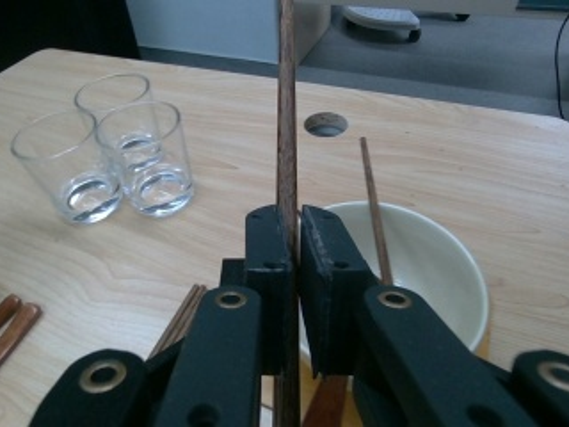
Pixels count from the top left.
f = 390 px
From the camera's viewpoint, the closer of point column 41, row 107 and the white bowl at column 431, row 267 is the white bowl at column 431, row 267.
From the camera's viewpoint, the closer of point column 255, row 29 and point column 489, row 217 is point column 489, row 217.
From the camera's viewpoint, the closer of point column 393, row 228 and point column 491, row 257 is point column 393, row 228.
From where the picture was taken, point column 80, row 280 is about 313 mm away.
